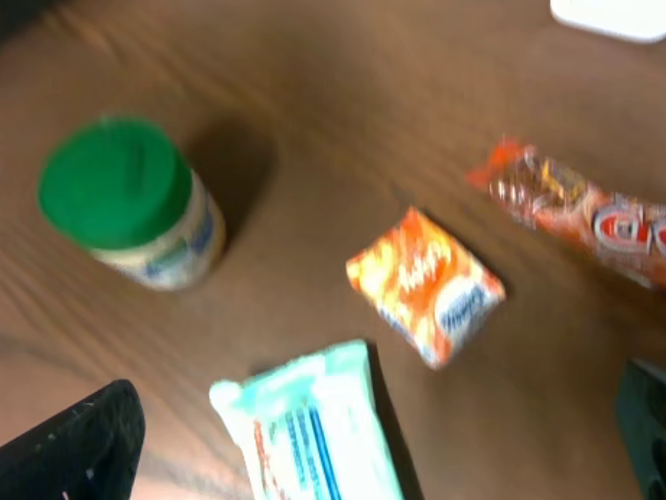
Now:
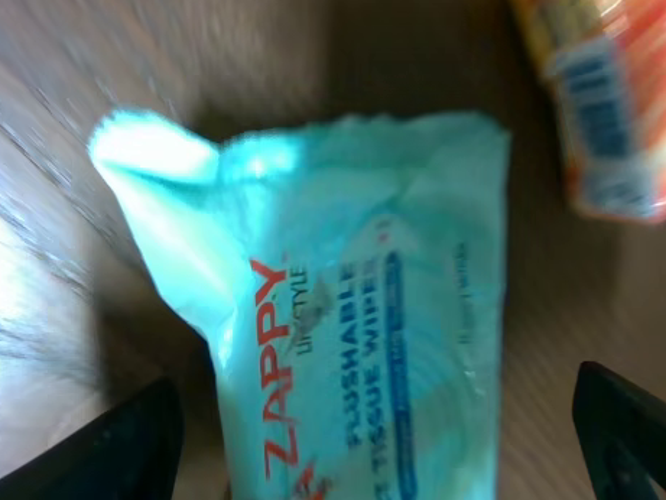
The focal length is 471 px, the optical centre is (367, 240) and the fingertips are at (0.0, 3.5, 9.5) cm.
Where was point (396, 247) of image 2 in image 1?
[314, 403]
